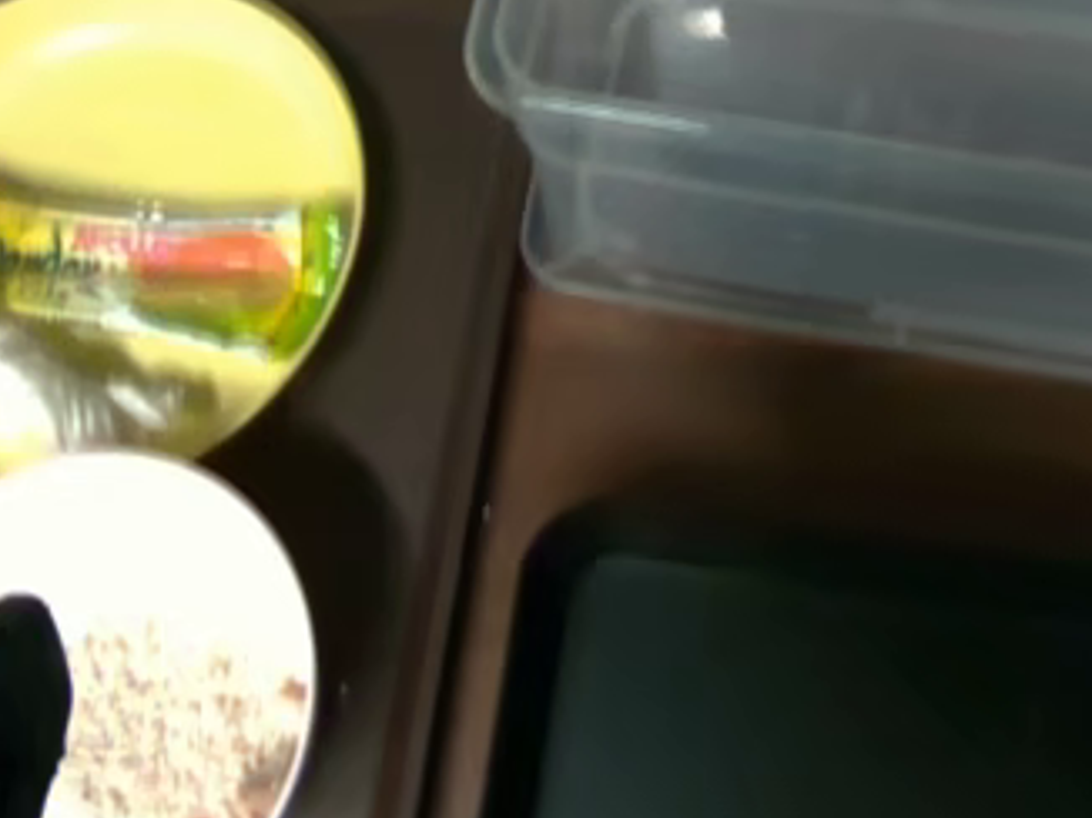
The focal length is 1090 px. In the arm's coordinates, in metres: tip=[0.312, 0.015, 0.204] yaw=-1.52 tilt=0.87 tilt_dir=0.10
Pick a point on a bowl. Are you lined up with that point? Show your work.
Bowl: at (115, 534)
Where the gripper would land if lowered vertically: (635, 770)
Gap right in the picture ≈ -0.138 m
Gap up in the picture ≈ 0.056 m
Picture right, in the arm's axes = (cos(yaw), sin(yaw)) = (cos(-1.52), sin(-1.52)) = (0.051, -0.999)
Picture up, in the arm's axes = (-sin(yaw), cos(yaw)) = (0.999, 0.051)
Move = gap right × picture right + gap up × picture up = -0.138 × (0.051, -0.999) + 0.056 × (0.999, 0.051) = (0.049, 0.141) m
Target = tip + move = (0.312, 0.015) + (0.049, 0.141) = (0.361, 0.156) m
Distance to move = √(0.049² + 0.141²) = 0.149 m
Lined up (within 0.02 m)? 0.149 ≥ 0.02, so no
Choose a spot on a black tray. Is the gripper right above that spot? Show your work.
Black tray: at (815, 712)
Where the gripper would land if lowered vertically: (635, 770)
Gap right in the picture ≈ 0.048 m
Gap up in the picture ≈ 0.015 m
Picture right, in the arm's axes = (cos(yaw), sin(yaw)) = (cos(-1.52), sin(-1.52)) = (0.051, -0.999)
Picture up, in the arm's axes = (-sin(yaw), cos(yaw)) = (0.999, 0.051)
Move = gap right × picture right + gap up × picture up = 0.048 × (0.051, -0.999) + 0.015 × (0.999, 0.051) = (0.017, -0.047) m
Target = tip + move = (0.312, 0.015) + (0.017, -0.047) = (0.329, -0.032) m
Distance to move = √(0.017² + (-0.047)²) = 0.050 m
Lined up (within 0.02 m)? 0.050 ≥ 0.02, so no
